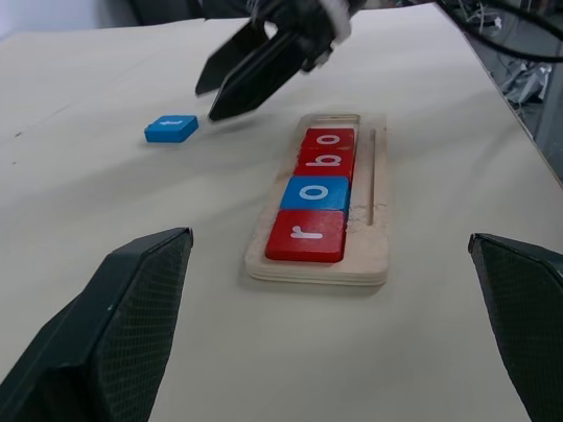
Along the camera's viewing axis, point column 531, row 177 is 8.4 in out.
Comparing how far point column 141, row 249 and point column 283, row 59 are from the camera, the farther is point column 283, row 59.
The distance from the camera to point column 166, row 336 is 3.3 in.
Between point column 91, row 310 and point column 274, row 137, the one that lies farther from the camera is point column 274, row 137.
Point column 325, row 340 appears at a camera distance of 5.5 in.
